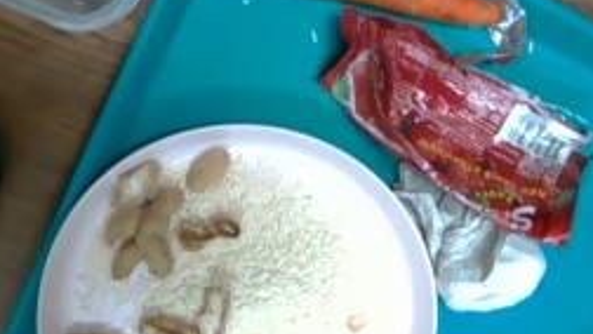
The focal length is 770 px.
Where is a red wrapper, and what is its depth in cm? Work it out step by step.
Position in the image: (497, 144)
Opposite edges: (344, 59), (574, 192)
Apparent span = sqrt((574 - 344)^2 + (192 - 59)^2) = 266 px
Physical span ≈ 12.1 cm
Distance = focal length * physical span / apparent span = 770 * 12.1 / 266 = 35.0 cm
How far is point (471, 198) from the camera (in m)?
0.339
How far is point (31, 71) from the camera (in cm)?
35.1
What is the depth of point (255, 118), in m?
0.357
